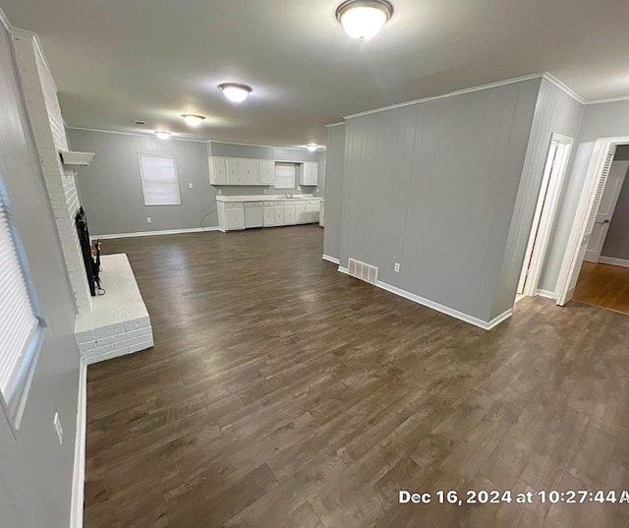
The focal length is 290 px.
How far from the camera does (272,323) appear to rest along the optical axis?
3.15 m

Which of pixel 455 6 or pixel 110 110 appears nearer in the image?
pixel 455 6

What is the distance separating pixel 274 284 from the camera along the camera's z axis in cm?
430

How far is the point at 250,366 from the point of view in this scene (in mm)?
2447

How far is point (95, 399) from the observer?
2041 millimetres

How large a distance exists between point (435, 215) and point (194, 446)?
323cm

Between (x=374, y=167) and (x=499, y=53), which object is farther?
(x=374, y=167)

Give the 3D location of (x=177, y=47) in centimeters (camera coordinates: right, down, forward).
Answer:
(-104, -165, 219)

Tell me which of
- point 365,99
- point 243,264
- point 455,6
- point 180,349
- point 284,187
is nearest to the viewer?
point 455,6

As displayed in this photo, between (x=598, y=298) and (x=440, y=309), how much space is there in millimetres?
2438

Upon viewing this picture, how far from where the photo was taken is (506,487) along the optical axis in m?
1.54

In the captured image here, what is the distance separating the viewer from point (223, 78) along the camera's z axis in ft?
9.25

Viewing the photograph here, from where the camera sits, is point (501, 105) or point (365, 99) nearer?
point (501, 105)

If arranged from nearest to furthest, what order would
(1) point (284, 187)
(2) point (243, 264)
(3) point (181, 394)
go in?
1. (3) point (181, 394)
2. (2) point (243, 264)
3. (1) point (284, 187)

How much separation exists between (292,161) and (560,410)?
889 centimetres

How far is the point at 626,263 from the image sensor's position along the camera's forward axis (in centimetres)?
536

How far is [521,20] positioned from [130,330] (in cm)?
360

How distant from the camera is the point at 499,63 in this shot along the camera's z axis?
90.4 inches

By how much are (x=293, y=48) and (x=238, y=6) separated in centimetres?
60

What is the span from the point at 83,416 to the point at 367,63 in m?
3.32

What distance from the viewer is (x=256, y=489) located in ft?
4.91

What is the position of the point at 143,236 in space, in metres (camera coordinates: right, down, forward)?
(-4.30, -0.69, 7.23)

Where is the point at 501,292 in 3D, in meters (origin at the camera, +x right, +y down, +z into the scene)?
(2.05, 0.31, 3.14)
